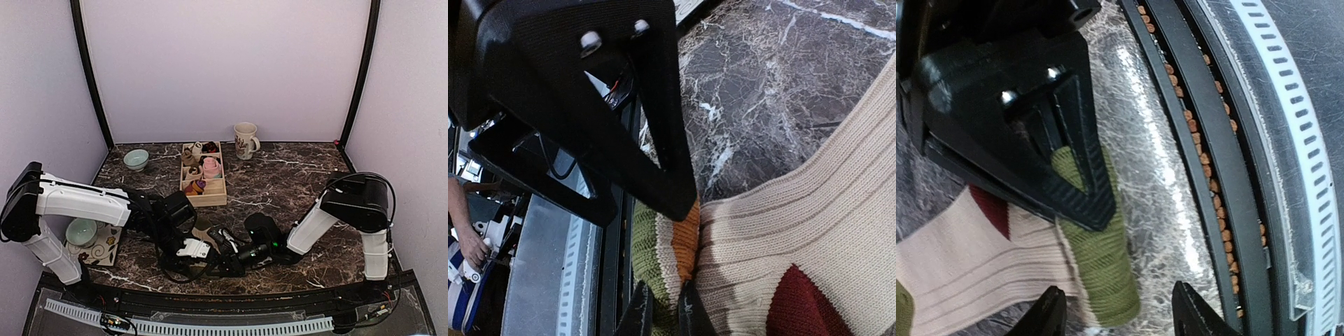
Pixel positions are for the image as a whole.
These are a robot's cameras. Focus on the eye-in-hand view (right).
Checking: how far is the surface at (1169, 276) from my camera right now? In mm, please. about 134 millimetres
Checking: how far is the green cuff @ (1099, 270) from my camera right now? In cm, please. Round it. about 9 centimetres
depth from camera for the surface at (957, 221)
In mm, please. about 128 millimetres
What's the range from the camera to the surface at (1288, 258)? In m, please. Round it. about 0.14 metres
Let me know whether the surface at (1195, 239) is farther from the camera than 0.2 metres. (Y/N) N
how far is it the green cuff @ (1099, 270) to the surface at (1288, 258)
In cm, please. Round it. about 14 centimetres
